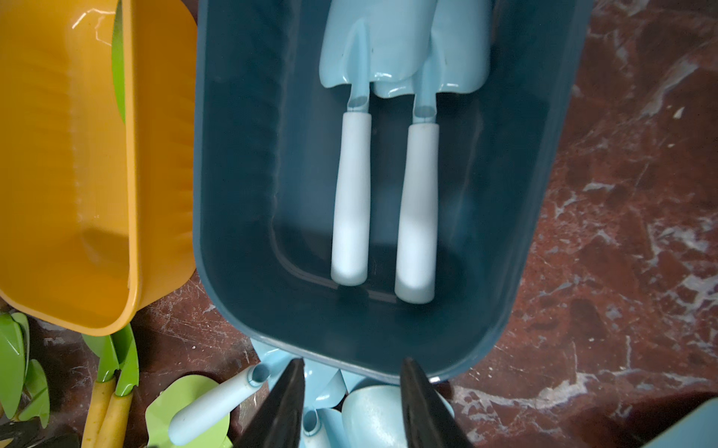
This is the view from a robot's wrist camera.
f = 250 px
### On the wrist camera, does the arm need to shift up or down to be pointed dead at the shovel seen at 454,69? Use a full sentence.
Seen from the hand camera, aiming at the shovel seen at 454,69 calls for a shift up.

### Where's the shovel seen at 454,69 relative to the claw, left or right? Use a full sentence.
In the photo, the shovel seen at 454,69 is found to the right of the gripper.

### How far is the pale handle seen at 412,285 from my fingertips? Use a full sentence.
The gap between the jaw tips and the pale handle seen at 412,285 is about 7.4cm.

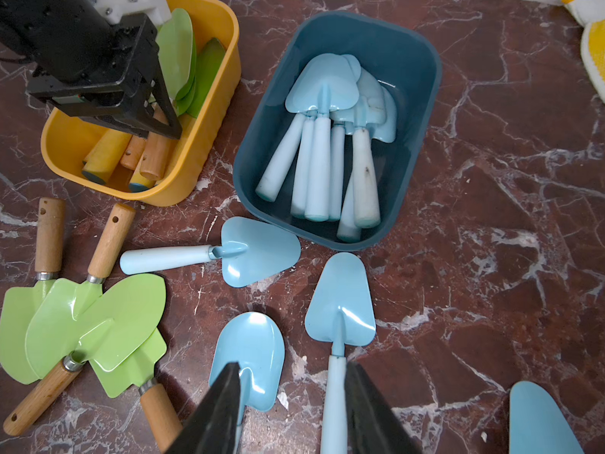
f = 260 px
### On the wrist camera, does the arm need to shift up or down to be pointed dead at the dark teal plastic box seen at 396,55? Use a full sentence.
Seen from the hand camera, aiming at the dark teal plastic box calls for a shift up.

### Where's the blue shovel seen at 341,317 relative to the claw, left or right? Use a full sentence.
In the photo, the blue shovel seen at 341,317 is found to the right of the gripper.

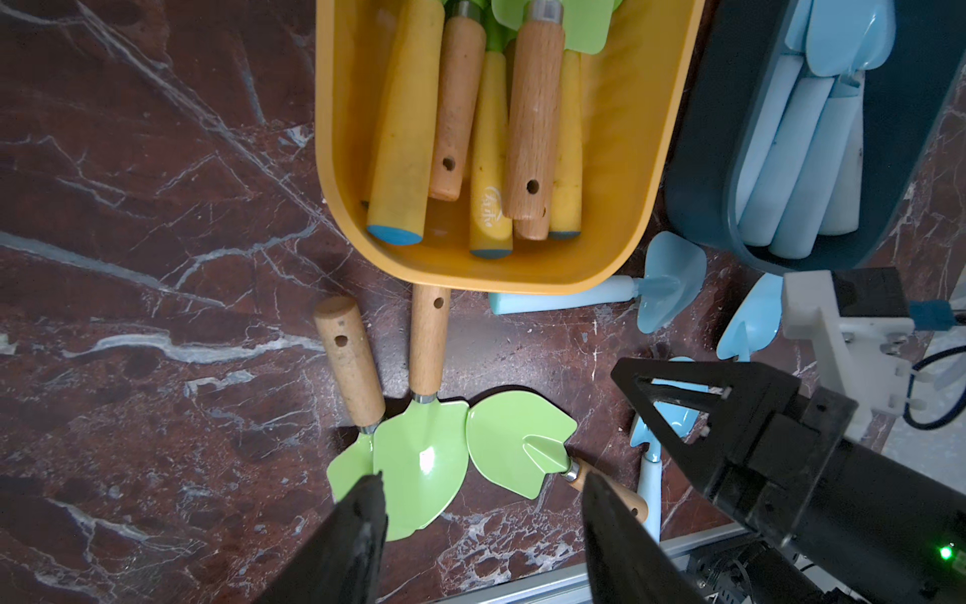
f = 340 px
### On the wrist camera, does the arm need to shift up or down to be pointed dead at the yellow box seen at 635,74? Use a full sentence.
Seen from the hand camera, aiming at the yellow box calls for a shift up.

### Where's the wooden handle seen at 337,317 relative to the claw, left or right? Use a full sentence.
In the photo, the wooden handle seen at 337,317 is found to the left of the gripper.

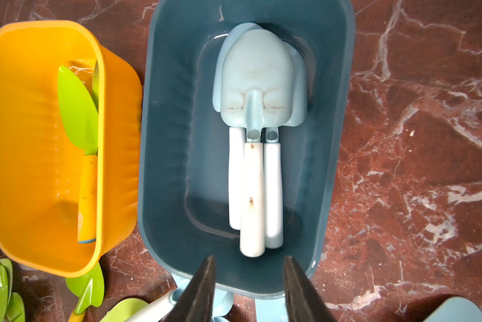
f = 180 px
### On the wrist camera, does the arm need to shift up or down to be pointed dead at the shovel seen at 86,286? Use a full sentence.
Seen from the hand camera, aiming at the shovel seen at 86,286 calls for a shift down.

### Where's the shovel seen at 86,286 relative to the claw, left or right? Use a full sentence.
In the photo, the shovel seen at 86,286 is found to the left of the gripper.

